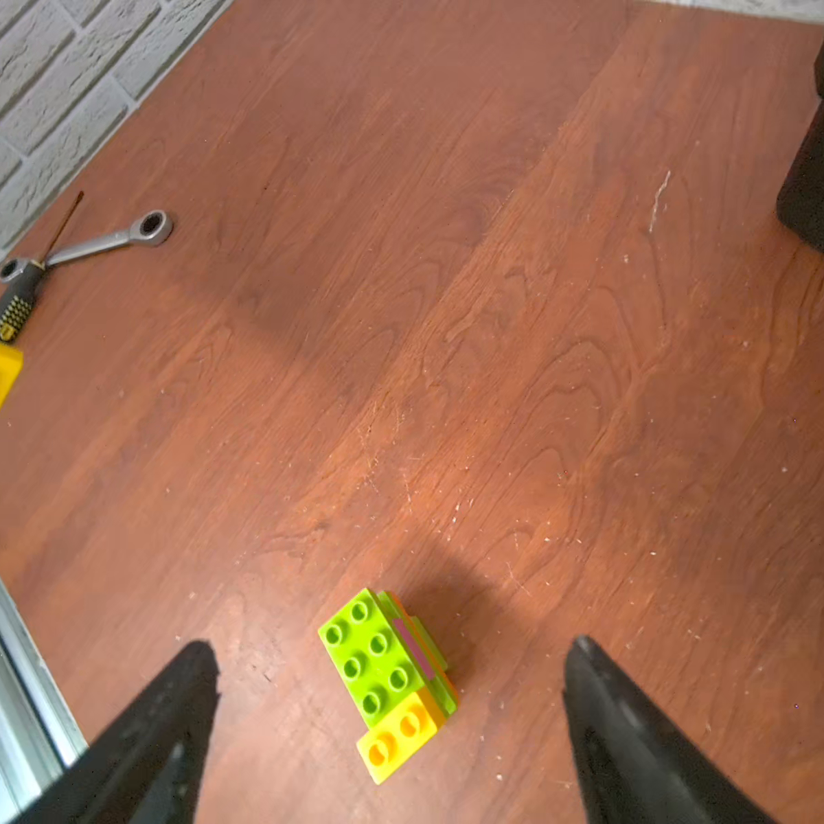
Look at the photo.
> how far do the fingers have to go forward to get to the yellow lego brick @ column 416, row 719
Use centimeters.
About 5.5cm along the axis.
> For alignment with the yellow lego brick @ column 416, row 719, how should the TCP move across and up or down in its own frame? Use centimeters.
Go 0.9cm to the right and 10.7cm down.
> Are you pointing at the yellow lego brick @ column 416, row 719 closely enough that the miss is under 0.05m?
Nope.
